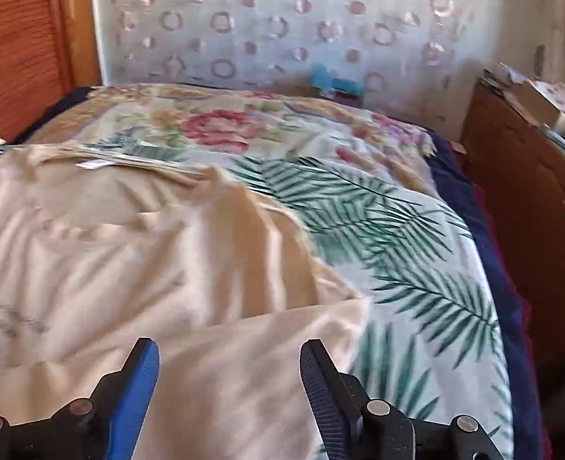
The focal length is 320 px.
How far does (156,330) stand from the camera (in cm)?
14.6

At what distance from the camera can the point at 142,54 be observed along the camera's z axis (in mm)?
1718

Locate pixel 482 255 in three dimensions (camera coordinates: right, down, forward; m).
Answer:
(0.495, 0.044, 0.666)

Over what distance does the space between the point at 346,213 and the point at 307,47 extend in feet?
5.731

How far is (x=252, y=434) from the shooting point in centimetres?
11.3

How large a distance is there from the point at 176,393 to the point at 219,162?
0.704 ft

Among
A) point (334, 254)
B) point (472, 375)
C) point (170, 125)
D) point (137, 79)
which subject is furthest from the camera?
point (137, 79)

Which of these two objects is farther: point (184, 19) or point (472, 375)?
point (184, 19)

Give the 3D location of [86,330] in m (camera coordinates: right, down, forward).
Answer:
(-0.103, 0.052, 0.140)

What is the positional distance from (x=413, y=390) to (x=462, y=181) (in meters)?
0.960

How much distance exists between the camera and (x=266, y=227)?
207 mm

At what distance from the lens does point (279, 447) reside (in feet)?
0.362

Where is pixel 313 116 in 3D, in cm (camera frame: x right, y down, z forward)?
(11.8, -40.0, 107.8)

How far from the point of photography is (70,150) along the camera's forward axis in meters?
0.277

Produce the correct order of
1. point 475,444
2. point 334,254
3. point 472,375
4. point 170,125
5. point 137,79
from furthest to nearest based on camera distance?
1. point 137,79
2. point 170,125
3. point 334,254
4. point 472,375
5. point 475,444

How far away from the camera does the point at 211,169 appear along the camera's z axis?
0.255m

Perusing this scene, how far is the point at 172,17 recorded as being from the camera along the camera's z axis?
5.087ft

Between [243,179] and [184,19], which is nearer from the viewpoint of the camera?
[243,179]

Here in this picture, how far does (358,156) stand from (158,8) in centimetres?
160.4

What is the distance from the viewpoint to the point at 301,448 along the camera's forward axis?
111 mm

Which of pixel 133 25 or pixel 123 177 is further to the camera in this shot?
pixel 133 25

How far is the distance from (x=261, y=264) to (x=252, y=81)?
1880 mm

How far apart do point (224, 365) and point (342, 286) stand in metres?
0.083
